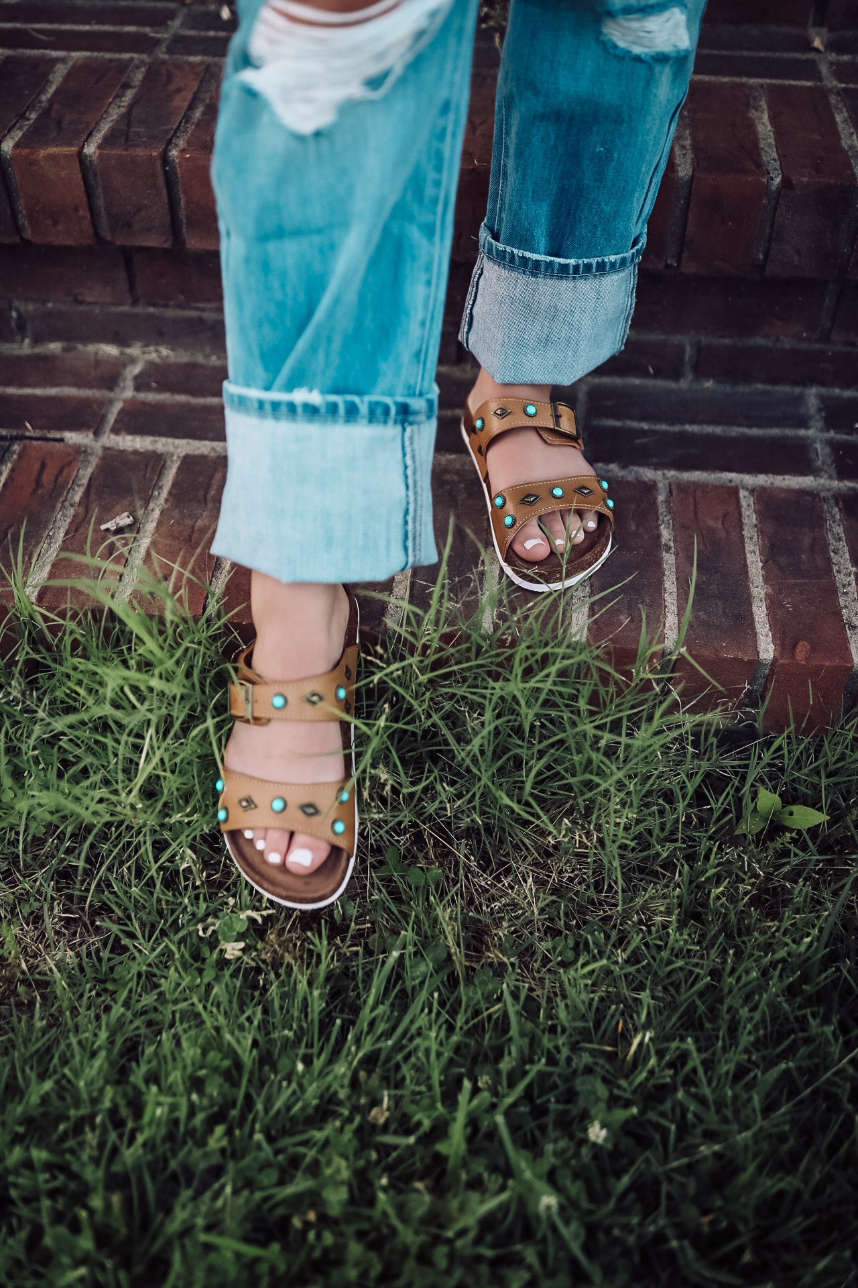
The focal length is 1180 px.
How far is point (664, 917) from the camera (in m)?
0.929
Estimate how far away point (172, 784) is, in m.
0.936
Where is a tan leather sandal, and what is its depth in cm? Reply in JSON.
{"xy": [293, 797], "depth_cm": 90.9}
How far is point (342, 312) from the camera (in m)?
0.756
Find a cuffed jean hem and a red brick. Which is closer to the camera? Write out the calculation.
Cuffed jean hem: at (328, 484), depth ≈ 80.1 cm
Red brick: at (714, 592), depth ≈ 104.5 cm
Comparison: 80.1 < 104.5
Closer: cuffed jean hem
